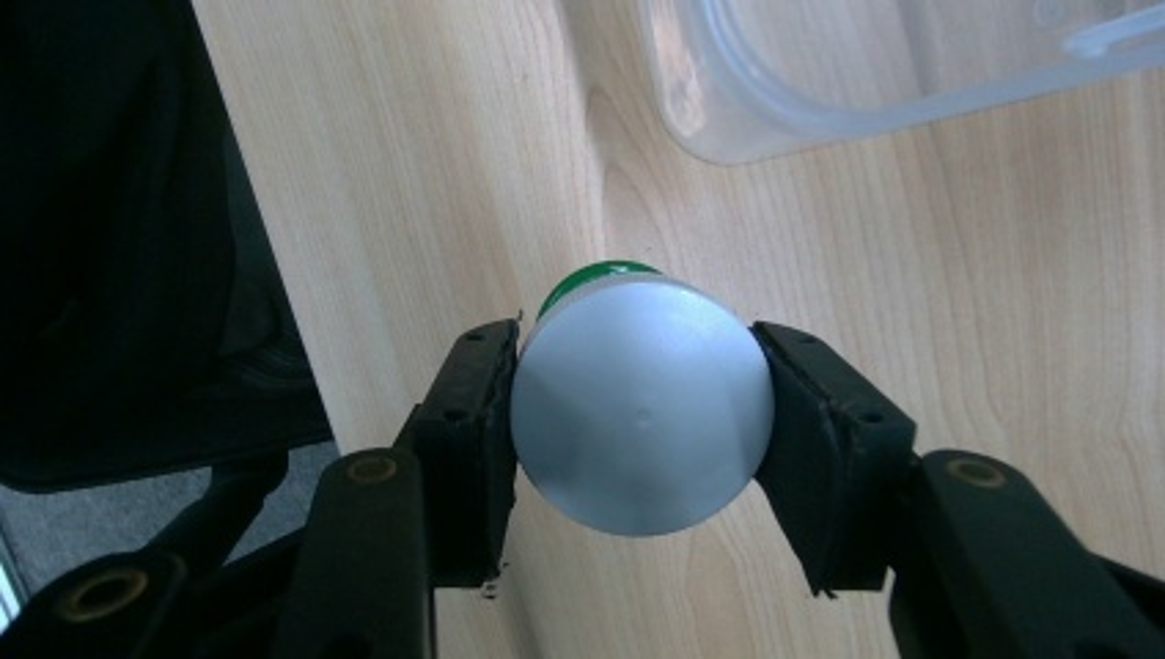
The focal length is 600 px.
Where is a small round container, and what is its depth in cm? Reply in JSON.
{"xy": [641, 405], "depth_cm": 8.1}
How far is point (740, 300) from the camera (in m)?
0.234
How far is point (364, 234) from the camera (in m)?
0.228
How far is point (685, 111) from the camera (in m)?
0.223
